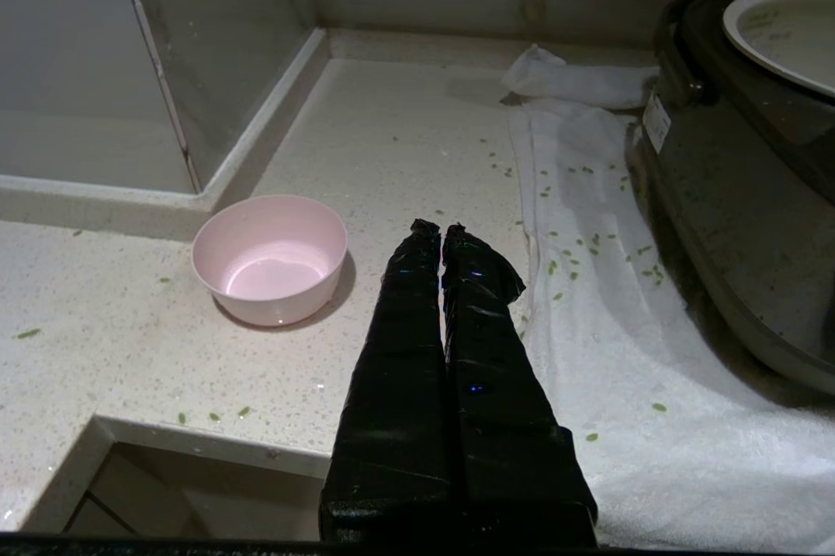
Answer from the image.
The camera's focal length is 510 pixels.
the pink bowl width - 11.5 centimetres
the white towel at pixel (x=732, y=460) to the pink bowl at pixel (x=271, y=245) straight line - 37.0 centimetres
